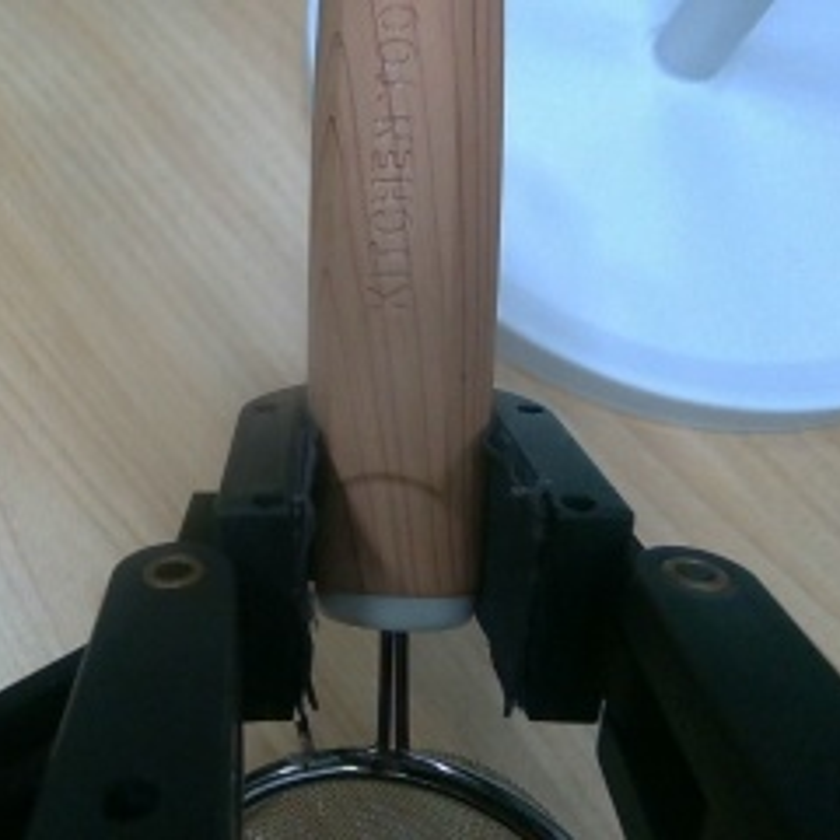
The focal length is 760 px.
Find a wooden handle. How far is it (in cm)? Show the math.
Position in the image: (404, 211)
Edge pixels: (312, 312), (494, 316)
Size in pixels = sqrt((494 - 312)^2 + (316 - 312)^2) = 182 px
Physical size: about 2.2 cm
Depth = focal length * physical size / size in pixels = 760 * 2.2 / 182 = 9.2 cm
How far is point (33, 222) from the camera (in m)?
0.19
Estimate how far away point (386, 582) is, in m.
0.09
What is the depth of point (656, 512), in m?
0.17
